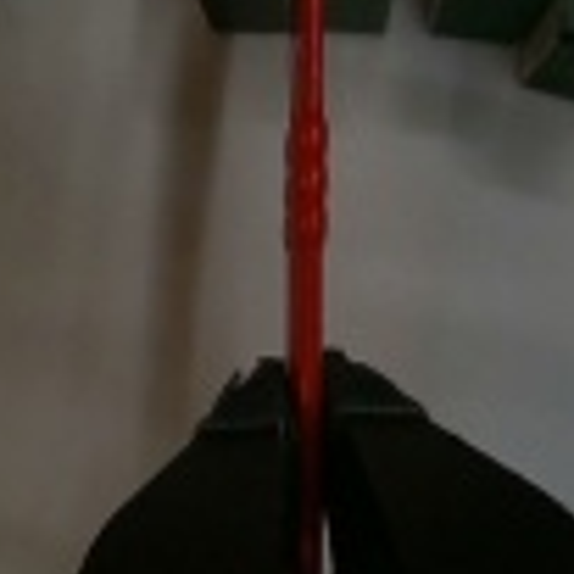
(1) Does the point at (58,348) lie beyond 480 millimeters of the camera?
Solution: no
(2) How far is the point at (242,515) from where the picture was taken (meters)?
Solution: about 0.088 meters
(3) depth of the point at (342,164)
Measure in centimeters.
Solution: about 20.0 centimeters
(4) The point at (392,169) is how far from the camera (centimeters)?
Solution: about 20.0 centimeters
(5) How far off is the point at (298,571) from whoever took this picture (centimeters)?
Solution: about 11.2 centimeters
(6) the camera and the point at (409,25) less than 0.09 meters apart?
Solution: no
